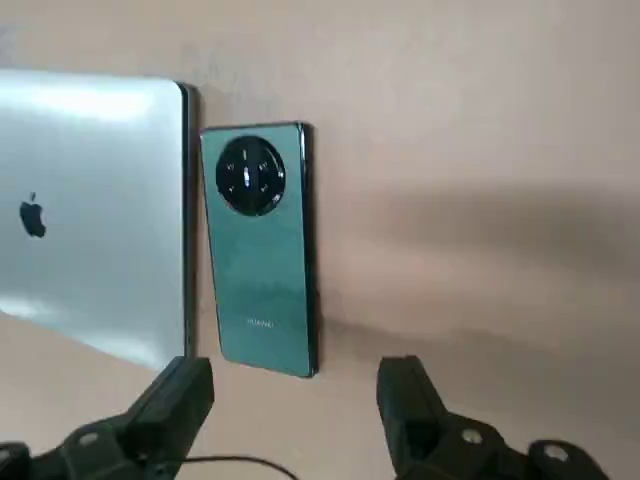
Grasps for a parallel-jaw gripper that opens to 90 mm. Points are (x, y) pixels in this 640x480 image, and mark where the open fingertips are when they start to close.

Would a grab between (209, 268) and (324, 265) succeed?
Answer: Yes

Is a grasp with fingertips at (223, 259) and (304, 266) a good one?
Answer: No

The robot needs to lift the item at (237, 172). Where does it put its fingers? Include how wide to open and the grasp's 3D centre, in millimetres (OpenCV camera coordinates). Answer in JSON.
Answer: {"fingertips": [[204, 251], [327, 259]], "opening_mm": 90, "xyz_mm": [-39, 7, 250]}

